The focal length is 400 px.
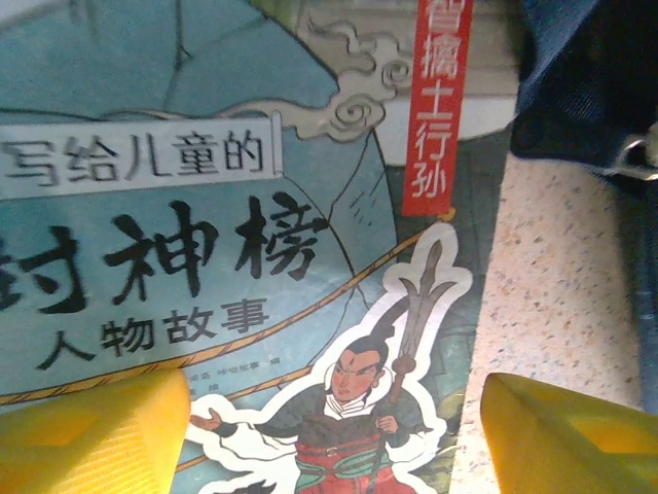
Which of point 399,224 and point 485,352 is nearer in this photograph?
point 399,224

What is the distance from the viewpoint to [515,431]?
3.06 inches

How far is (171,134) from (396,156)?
0.162ft

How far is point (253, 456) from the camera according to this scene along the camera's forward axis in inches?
4.44

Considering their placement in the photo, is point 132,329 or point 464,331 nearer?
point 132,329

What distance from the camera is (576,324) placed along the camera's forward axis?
0.160 m

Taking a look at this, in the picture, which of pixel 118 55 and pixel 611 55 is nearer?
pixel 118 55

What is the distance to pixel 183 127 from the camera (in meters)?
0.079

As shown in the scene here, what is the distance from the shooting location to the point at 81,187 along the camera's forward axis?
3.03 inches

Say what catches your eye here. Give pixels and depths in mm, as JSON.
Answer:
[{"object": "book", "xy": [206, 206], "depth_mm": 86}]

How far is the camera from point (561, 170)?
12.8 cm

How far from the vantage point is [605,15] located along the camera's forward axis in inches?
4.24

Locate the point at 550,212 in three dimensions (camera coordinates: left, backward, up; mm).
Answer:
(-74, -133, 11)

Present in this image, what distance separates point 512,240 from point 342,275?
0.214 feet

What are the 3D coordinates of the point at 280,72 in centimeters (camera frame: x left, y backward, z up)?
(1.0, -8.1, 3.5)

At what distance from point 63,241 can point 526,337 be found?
0.497ft

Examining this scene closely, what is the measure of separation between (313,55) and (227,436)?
98mm

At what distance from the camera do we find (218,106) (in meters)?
0.080
